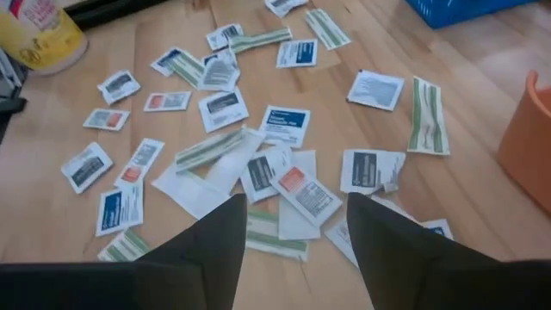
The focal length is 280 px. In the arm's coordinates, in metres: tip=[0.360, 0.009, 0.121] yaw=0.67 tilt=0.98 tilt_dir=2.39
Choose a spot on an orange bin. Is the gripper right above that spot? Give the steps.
Orange bin: at (525, 147)
Where the gripper would land: (323, 274)
Error right in the image ≈ 0.149 m
Error up in the image ≈ 0.068 m
Image right, in the arm's axes = (cos(yaw), sin(yaw)) = (cos(0.67), sin(0.67)) = (0.784, 0.621)
Image up, in the arm's axes = (-sin(yaw), cos(yaw)) = (-0.621, 0.784)
Move = error right × image right + error up × image up = 0.149 × (0.784, 0.621) + 0.068 × (-0.621, 0.784) = (0.075, 0.146) m
Goal = tip + move = (0.360, 0.009) + (0.075, 0.146) = (0.435, 0.155) m
Length of the move = √(0.075² + 0.146²) = 0.164 m
Lined up (within 0.02 m)? 0.164 ≥ 0.02, so no
